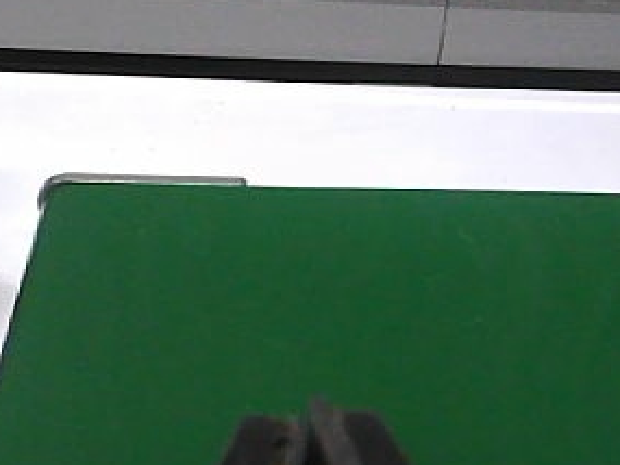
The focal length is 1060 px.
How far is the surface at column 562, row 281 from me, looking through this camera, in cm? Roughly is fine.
38
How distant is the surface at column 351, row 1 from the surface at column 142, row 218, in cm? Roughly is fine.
22
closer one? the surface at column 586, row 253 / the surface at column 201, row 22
surface at column 586, row 253
